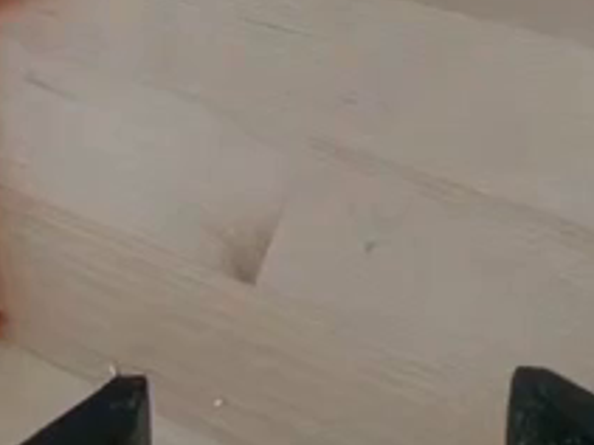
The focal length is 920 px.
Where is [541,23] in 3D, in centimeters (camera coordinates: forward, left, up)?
(26.3, -6.8, 5.6)

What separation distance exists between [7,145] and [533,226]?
174 millimetres

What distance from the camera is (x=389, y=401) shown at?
25.7cm

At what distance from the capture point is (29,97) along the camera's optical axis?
309 millimetres

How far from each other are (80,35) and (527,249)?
0.162 meters

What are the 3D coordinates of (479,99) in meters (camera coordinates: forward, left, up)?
(0.265, -0.051, 0.035)

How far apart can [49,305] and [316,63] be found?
4.52 inches

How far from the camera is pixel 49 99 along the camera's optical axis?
307 mm

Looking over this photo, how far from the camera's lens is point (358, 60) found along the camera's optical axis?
277mm

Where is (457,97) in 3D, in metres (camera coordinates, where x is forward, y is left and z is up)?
(0.267, -0.045, 0.036)

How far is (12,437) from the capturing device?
28.9 centimetres

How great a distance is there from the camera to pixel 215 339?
27.5cm

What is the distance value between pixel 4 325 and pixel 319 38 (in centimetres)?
13.7

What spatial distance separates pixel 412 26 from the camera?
0.274 m

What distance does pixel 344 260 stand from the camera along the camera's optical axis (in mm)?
268

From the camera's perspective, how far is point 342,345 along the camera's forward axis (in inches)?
10.38

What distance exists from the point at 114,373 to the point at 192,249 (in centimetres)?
4.6

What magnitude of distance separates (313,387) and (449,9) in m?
0.116
